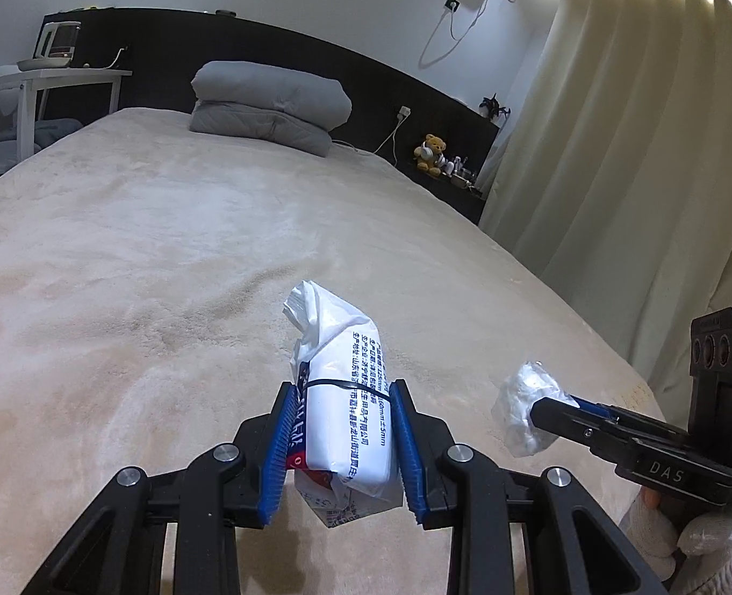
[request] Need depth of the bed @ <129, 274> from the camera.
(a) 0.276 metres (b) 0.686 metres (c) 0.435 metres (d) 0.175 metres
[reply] (a)
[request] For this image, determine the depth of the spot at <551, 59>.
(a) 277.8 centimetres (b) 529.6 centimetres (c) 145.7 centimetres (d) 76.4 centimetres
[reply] (c)
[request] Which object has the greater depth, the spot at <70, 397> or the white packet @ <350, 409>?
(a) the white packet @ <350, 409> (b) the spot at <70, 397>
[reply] (b)
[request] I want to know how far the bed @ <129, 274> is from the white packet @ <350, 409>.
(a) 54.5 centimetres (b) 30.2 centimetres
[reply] (b)
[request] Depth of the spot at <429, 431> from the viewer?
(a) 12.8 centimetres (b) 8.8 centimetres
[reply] (b)
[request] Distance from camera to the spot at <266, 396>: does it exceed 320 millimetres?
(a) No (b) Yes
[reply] (a)
